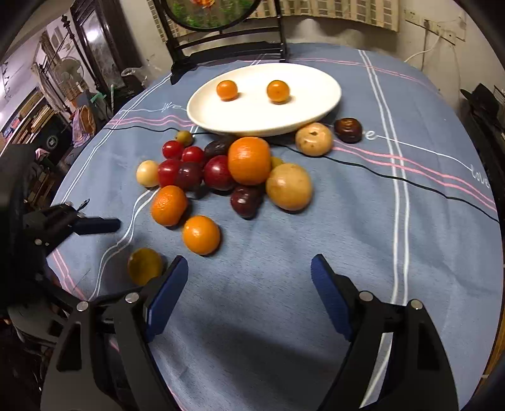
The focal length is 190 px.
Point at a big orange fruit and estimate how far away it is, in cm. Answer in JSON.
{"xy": [249, 164], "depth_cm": 16.7}
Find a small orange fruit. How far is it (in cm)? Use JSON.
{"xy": [200, 231], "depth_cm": 16.9}
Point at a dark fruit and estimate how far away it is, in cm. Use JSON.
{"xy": [218, 177], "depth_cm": 19.9}
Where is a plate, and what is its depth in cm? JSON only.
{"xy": [251, 114], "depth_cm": 27.9}
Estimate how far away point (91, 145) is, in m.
0.386
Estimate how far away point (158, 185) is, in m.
0.252
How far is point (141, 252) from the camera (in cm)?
16.7
